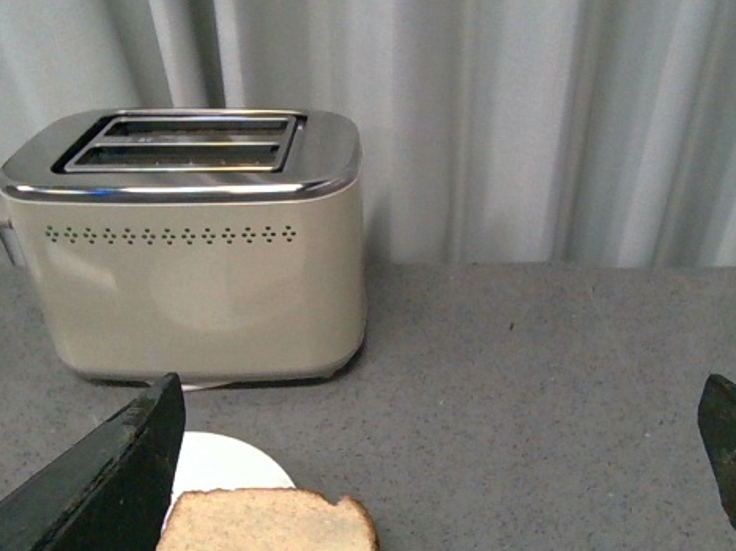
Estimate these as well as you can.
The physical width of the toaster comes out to 238 mm.
